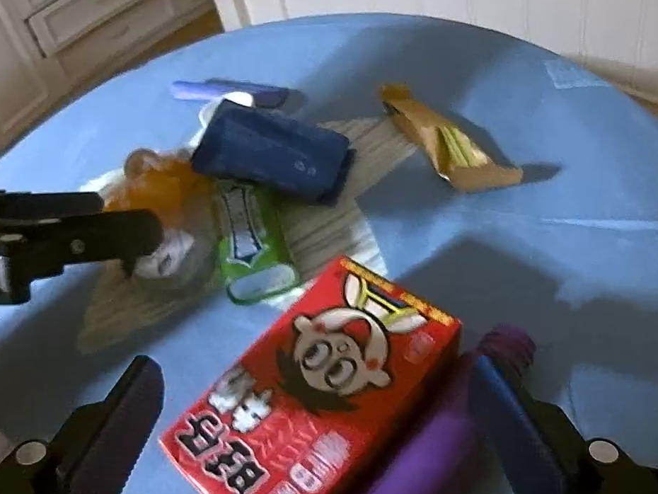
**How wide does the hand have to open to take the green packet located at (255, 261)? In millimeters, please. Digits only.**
28

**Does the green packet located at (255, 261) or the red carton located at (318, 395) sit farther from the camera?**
green packet

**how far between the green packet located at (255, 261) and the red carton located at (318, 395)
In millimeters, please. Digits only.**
72

